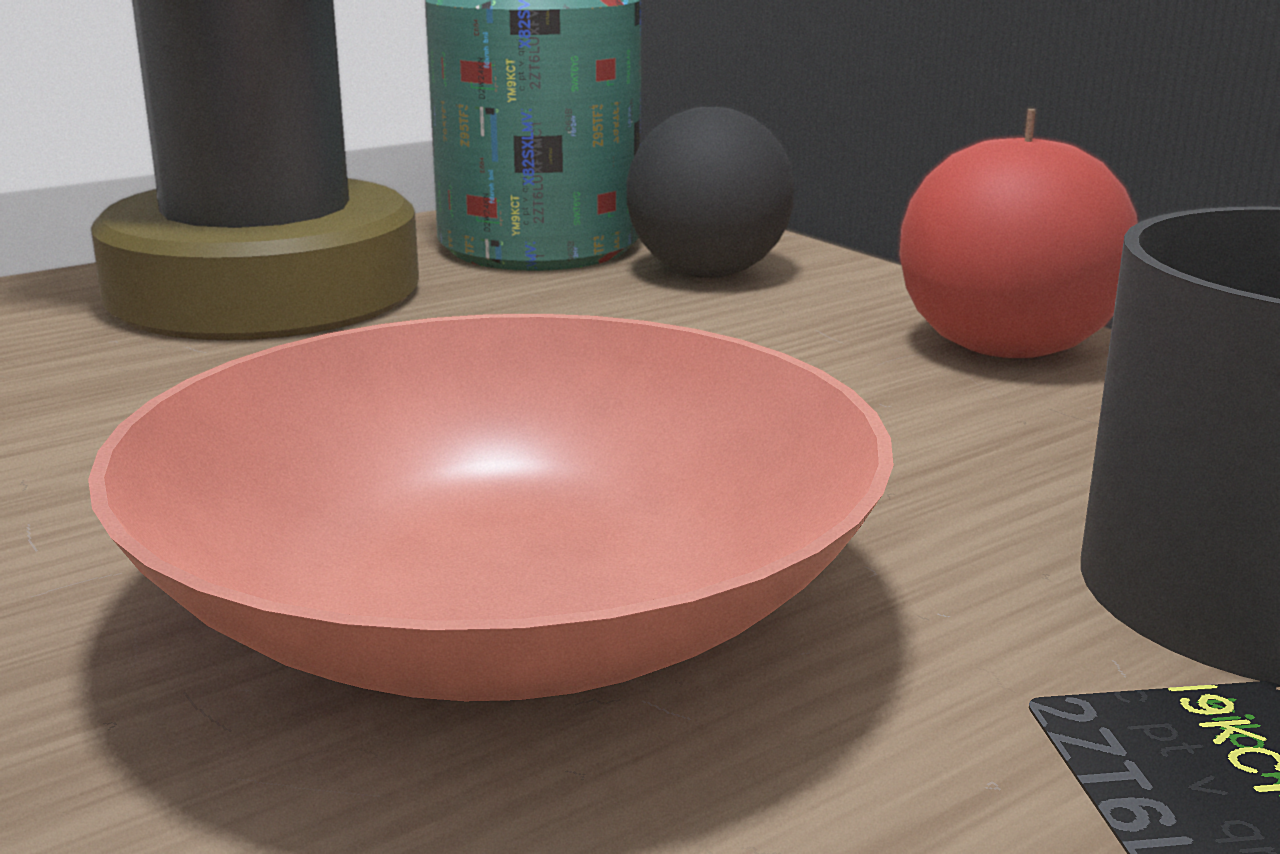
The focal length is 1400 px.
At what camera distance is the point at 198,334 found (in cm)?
48.5

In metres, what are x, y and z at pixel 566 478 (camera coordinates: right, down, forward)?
(-0.019, 0.013, 0.363)

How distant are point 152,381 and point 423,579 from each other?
0.177 m

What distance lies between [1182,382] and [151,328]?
13.82 inches

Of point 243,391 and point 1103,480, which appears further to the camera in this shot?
point 243,391

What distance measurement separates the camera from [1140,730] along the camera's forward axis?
0.270m

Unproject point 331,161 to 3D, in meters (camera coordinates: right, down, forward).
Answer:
(-0.112, -0.097, 0.509)

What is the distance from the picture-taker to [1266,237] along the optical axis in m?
0.335

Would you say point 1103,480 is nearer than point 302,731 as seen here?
No

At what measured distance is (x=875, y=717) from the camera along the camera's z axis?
10.84 inches

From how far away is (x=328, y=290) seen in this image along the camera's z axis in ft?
1.607

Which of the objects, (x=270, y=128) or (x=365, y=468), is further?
(x=270, y=128)

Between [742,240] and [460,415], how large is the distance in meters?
0.194

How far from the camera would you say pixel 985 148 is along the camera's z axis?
453 millimetres

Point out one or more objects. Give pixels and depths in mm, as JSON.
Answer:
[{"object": "bowl", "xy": [492, 498], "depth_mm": 358}]

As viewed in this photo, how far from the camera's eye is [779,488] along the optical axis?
33.0 cm

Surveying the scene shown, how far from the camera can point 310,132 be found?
495 millimetres

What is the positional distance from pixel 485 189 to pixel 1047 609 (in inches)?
12.46
